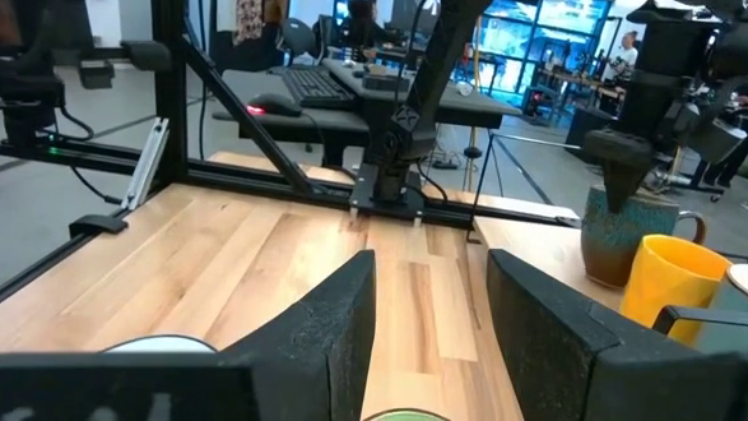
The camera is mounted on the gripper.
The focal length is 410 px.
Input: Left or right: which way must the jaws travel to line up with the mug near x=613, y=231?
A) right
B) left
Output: A) right
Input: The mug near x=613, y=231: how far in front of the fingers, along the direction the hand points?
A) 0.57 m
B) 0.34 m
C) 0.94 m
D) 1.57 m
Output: B) 0.34 m
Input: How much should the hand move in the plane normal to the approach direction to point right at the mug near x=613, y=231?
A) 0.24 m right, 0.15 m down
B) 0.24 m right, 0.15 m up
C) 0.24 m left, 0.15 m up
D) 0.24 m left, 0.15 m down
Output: A) 0.24 m right, 0.15 m down
